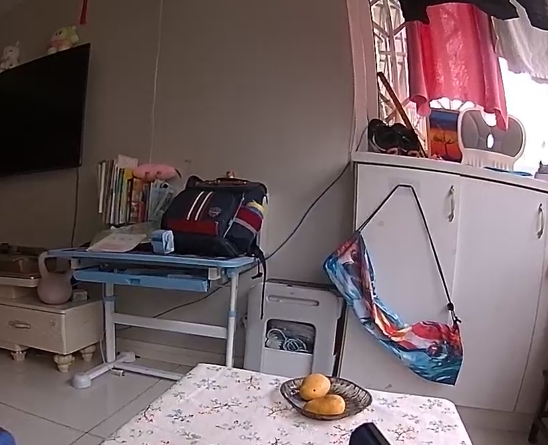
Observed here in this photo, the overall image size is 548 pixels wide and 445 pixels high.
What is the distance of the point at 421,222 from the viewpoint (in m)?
1.443

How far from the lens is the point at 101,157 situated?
1.939m

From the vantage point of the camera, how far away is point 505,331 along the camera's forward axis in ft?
4.502

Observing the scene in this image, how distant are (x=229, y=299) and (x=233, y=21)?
4.281 ft

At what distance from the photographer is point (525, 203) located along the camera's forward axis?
137.3 centimetres

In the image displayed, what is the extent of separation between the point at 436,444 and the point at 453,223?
3.508 ft

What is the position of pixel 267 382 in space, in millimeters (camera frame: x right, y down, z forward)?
(-6, 277, 679)

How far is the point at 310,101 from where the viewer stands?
1756 mm

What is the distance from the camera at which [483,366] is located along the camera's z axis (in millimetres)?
1380

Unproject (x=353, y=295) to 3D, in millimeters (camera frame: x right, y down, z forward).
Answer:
(288, 248, 1436)

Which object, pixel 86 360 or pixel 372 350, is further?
pixel 86 360

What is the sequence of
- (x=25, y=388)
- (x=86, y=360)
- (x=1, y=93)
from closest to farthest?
(x=25, y=388), (x=86, y=360), (x=1, y=93)

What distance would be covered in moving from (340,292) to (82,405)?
3.465 ft

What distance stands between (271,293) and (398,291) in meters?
0.483

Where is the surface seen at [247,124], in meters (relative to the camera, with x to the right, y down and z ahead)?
(-0.105, -0.441, 1.805)

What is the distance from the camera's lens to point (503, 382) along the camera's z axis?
1.359 metres

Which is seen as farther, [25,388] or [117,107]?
[117,107]

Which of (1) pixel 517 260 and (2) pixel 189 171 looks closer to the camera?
(1) pixel 517 260

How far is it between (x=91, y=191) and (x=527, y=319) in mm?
2081

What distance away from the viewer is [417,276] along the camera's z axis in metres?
1.438

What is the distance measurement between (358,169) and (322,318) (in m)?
0.572

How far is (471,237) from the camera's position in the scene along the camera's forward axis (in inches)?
55.60

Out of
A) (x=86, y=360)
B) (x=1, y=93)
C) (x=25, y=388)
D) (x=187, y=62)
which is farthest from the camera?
(x=1, y=93)
